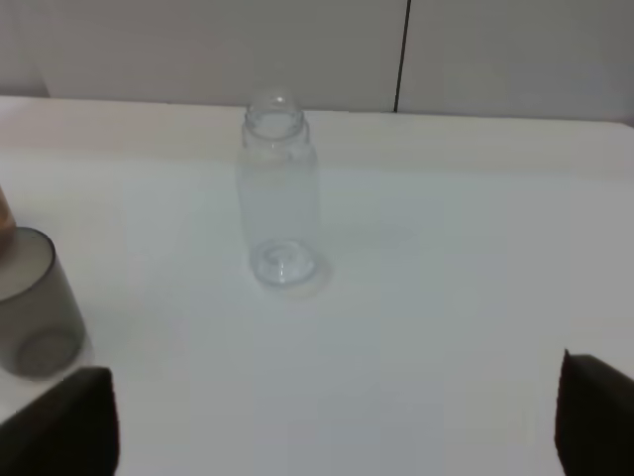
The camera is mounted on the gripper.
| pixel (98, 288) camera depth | 47.8 cm |
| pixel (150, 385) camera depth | 41.3 cm |
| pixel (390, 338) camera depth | 44.0 cm |
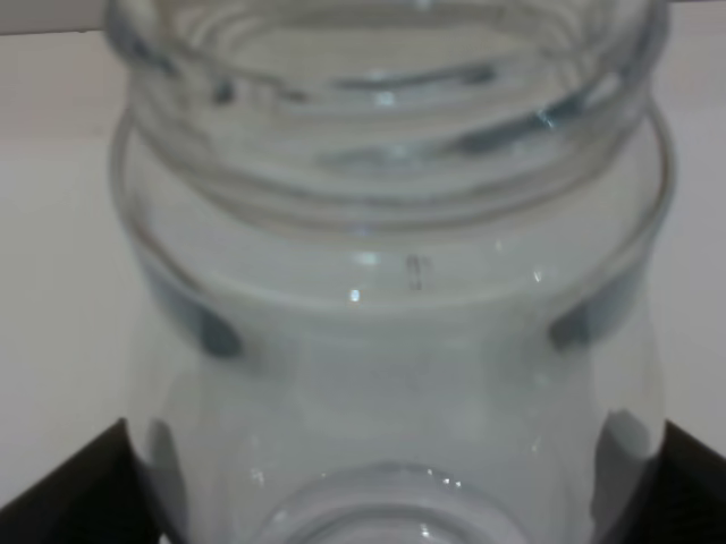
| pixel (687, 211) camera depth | 25.4 cm |
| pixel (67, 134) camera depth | 30.6 cm |
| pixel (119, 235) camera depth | 25.8 cm |
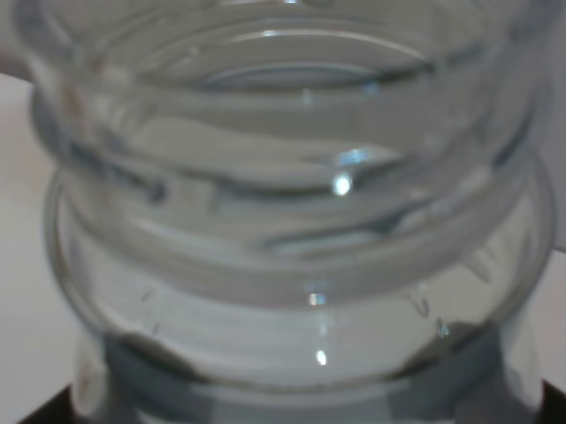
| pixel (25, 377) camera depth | 27.0 cm |
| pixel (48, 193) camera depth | 34.7 cm |
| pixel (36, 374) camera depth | 27.2 cm |
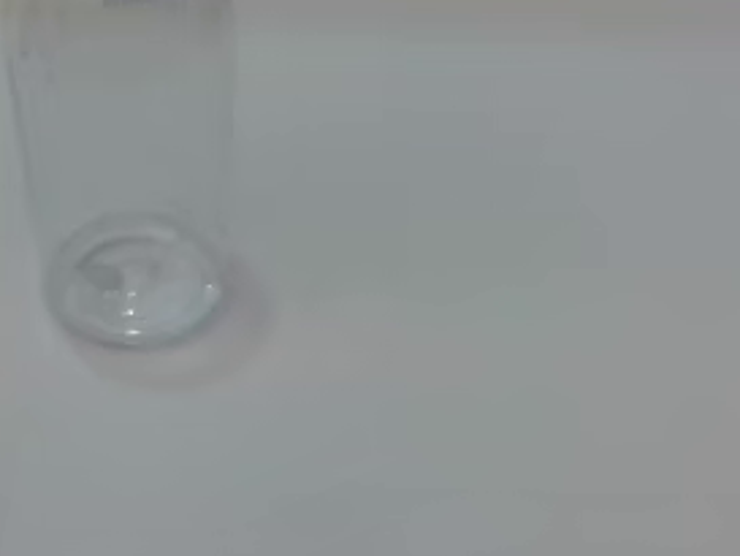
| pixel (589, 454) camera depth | 45.5 cm |
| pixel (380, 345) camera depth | 47.7 cm |
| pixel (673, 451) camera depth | 45.8 cm |
